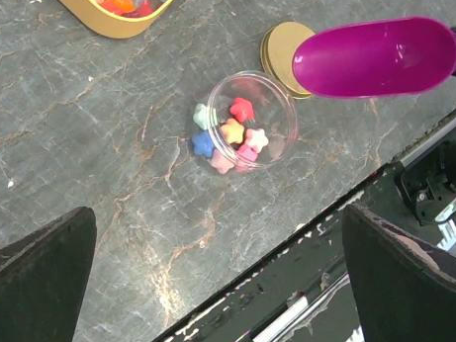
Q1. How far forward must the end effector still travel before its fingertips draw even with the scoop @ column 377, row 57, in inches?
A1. The scoop @ column 377, row 57: 7.6 inches.

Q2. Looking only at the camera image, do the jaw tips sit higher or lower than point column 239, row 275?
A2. In the camera image, the jaw tips appear higher than point column 239, row 275.

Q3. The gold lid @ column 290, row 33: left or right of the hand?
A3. I'm going with right.

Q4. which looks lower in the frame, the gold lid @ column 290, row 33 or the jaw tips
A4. In the frame, the jaw tips appear lower than the gold lid @ column 290, row 33.

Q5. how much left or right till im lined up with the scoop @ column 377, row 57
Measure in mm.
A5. Looks like 124 millimetres right.

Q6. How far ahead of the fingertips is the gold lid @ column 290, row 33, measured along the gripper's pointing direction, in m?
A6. Around 0.316 metres to go.

